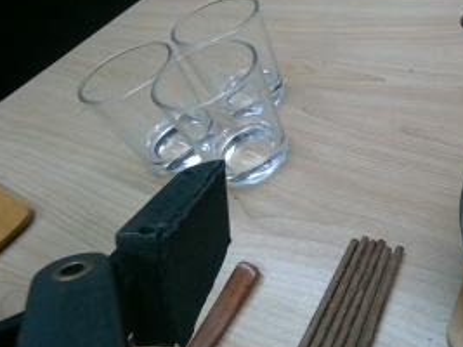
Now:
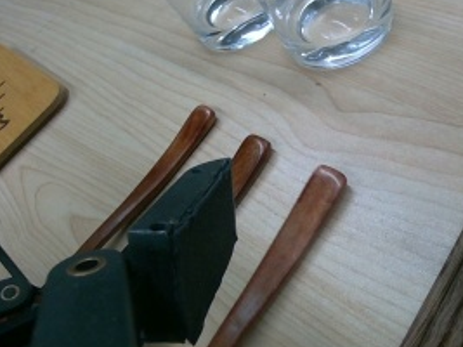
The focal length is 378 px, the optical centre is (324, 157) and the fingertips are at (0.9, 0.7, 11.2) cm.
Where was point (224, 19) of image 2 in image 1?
[169, 151]
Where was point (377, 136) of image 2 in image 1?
[274, 234]
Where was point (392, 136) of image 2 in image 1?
[284, 233]
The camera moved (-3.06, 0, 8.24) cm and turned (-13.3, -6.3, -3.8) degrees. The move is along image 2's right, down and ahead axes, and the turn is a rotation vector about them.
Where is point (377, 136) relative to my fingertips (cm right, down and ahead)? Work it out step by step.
Same point in image 1: (274, 234)
Lens distortion: small
Corrected for the turn = (274, 234) rotated by (13.3, 6.3, 3.8) degrees = (315, 143)
Parallax in x = 315 - 377 = -62 px
Pixels from centre = 315 - 324 = -9 px
Depth = (focal length * move right - pixels from centre * move ahead) / parallax = (378 * (-3.06) - (-9) * 8.24) / (-62) = (-1156.68 - (-74.16)) / (-62) = -1082.52 / (-62) = 17.5 cm
Right of the camera = (x - centre x) * depth / focal length = (377 - 324) * 17.5 / 378 = 2.5 cm
Down from the camera = (y - centre y) * depth / focal length = (136 - 157) * 17.5 / 378 = -1.0 cm
From the fingertips = (right, down, depth) - fingertips = (2.5, -1.0, 17.5) - (0.9, 0.7, 11.2) = (1.6, -1.7, 6.3) cm
Is that point where the fingertips would close? no
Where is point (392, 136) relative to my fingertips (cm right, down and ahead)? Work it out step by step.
Same point in image 1: (284, 233)
Lens distortion: small
Corrected for the turn = (284, 233) rotated by (13.3, 6.3, 3.8) degrees = (324, 143)
Parallax in x = 324 - 392 = -68 px
Pixels from centre = 324 - 324 = 0 px
Depth = (focal length * move right - pixels from centre * move ahead) / parallax = (378 * (-3.06) - 0 * 8.24) / (-68) = (-1156.68 - 0) / (-68) = -1156.68 / (-68) = 17.0 cm
Right of the camera = (x - centre x) * depth / focal length = (392 - 324) * 17.0 / 378 = 3.1 cm
Down from the camera = (y - centre y) * depth / focal length = (136 - 157) * 17.0 / 378 = -0.9 cm
From the fingertips = (right, down, depth) - fingertips = (3.1, -0.9, 17.0) - (0.9, 0.7, 11.2) = (2.2, -1.6, 5.8) cm
Is that point where the fingertips would close? no
